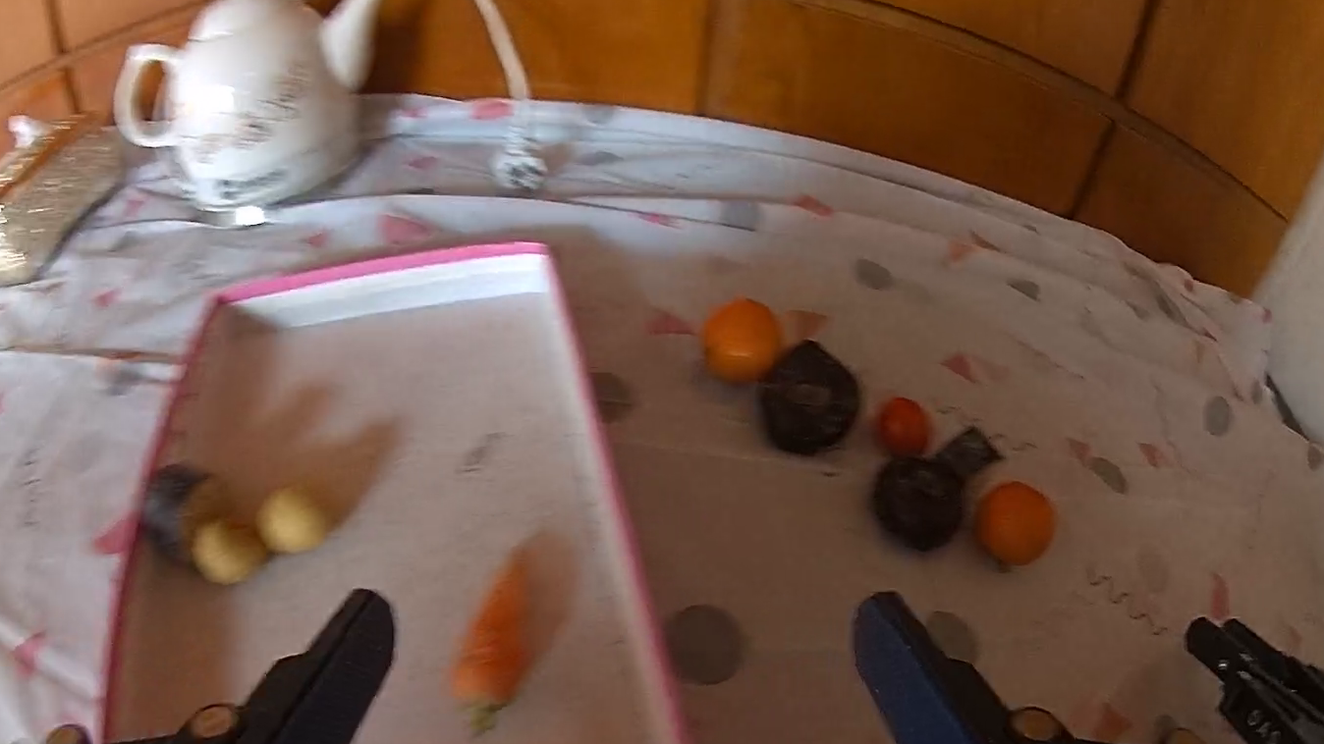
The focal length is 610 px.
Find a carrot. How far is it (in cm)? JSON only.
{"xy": [493, 659], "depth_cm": 17.2}
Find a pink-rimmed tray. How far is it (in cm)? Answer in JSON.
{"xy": [422, 389], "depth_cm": 26.8}
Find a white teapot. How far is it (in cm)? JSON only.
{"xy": [264, 109], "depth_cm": 32.2}
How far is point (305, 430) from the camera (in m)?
0.247
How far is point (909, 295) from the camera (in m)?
0.364
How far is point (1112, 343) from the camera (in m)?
0.354
